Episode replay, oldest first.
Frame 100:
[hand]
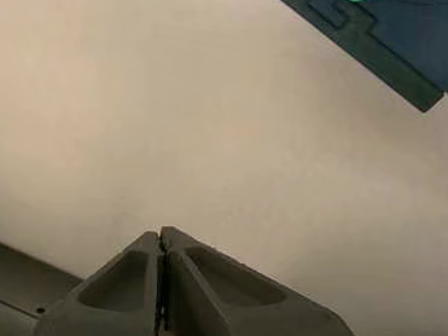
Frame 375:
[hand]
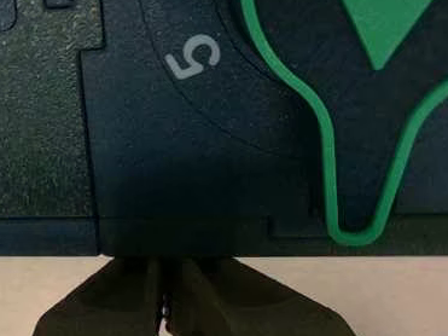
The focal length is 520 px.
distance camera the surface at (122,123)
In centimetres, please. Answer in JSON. {"result_cm": 9.8}
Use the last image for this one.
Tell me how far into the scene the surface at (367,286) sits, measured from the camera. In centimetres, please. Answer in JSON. {"result_cm": 23.2}
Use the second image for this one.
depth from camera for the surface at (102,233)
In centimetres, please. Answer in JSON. {"result_cm": 10.9}
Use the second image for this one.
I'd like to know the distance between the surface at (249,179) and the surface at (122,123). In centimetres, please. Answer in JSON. {"result_cm": 2.7}
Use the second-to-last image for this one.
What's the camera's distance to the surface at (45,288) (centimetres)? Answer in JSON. {"result_cm": 41.7}
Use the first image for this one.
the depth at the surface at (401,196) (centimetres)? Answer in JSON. {"result_cm": 31.5}
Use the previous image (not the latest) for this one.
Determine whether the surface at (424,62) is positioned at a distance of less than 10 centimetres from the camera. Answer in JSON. {"result": false}
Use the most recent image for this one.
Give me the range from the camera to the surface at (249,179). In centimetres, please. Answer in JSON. {"result_cm": 10.5}
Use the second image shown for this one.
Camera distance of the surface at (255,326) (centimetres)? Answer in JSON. {"result_cm": 8.4}
